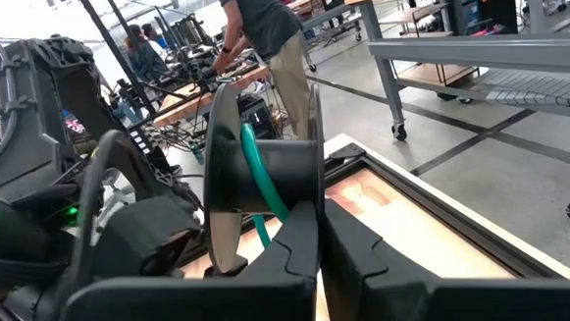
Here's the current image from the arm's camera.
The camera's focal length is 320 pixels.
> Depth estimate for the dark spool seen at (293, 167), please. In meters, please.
0.115 m
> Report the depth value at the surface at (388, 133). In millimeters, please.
2349 mm
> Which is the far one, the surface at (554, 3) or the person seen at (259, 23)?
the surface at (554, 3)
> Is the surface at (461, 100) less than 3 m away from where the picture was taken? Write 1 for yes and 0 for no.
1
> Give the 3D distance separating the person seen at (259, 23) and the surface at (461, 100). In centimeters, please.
156.7 cm
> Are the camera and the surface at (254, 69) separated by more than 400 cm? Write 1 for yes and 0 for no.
0
